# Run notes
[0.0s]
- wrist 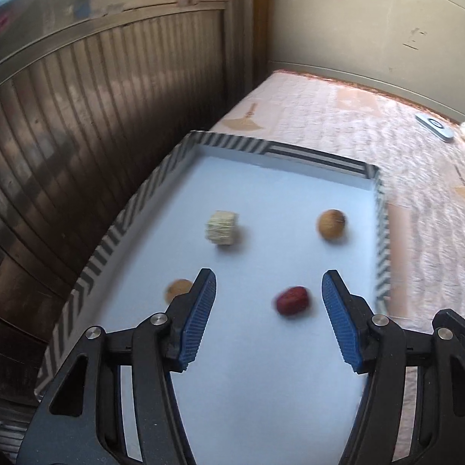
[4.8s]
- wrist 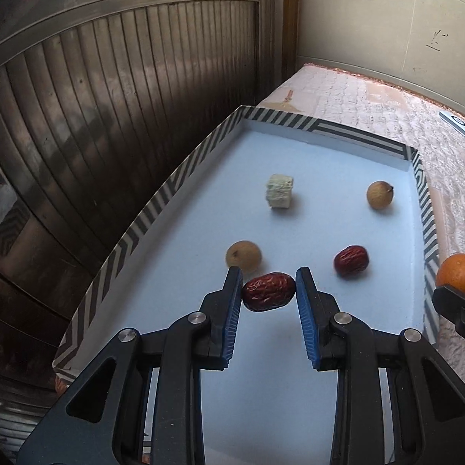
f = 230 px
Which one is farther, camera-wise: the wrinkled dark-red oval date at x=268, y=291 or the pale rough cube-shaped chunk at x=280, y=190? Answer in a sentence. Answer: The pale rough cube-shaped chunk is further away.
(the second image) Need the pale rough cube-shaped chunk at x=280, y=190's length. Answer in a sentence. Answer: My estimate is 29 millimeters.
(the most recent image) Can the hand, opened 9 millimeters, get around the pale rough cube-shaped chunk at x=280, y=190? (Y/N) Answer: N
